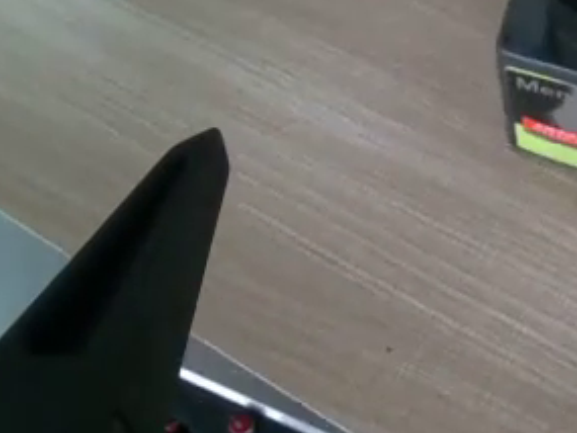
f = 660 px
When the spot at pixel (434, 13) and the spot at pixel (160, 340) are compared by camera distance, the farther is the spot at pixel (434, 13).
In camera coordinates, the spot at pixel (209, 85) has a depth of 38.3cm.
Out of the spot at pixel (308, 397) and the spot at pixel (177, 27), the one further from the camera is the spot at pixel (177, 27).
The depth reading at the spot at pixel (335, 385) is 31.8cm.
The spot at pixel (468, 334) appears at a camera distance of 30.1cm.
